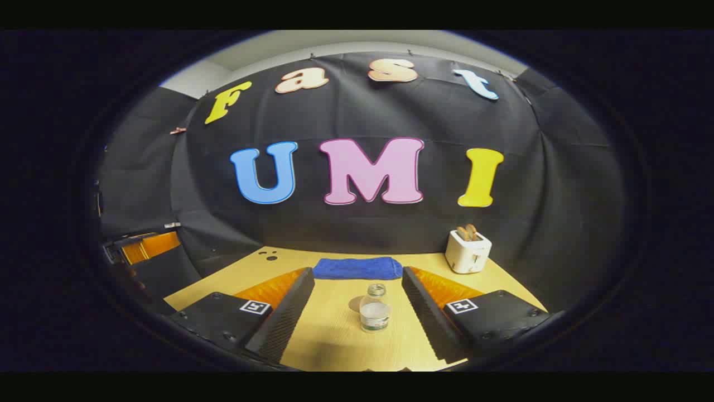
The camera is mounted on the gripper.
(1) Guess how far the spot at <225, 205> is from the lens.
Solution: About 80.6 centimetres
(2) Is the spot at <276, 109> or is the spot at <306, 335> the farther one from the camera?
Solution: The spot at <276, 109>
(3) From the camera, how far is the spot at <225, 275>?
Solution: About 61.1 centimetres
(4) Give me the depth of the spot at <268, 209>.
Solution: About 79.3 centimetres
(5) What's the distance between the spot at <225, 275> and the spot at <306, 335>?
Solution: About 55.9 centimetres
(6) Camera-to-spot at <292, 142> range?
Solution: About 69.7 centimetres
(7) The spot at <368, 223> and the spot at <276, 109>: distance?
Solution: About 75.6 centimetres
